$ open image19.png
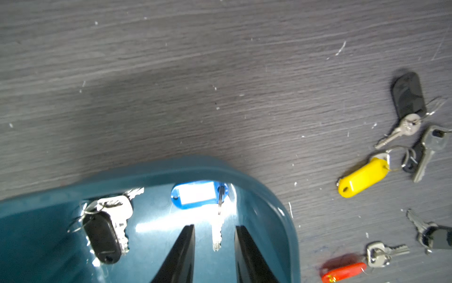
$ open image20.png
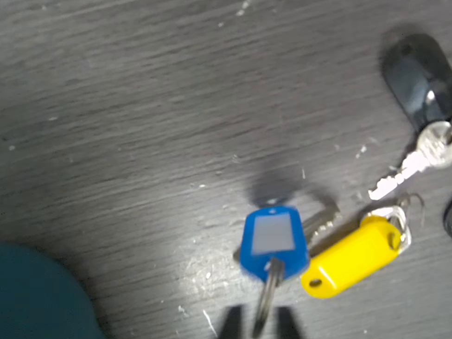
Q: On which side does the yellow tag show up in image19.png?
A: right
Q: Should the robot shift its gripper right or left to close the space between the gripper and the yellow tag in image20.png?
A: right
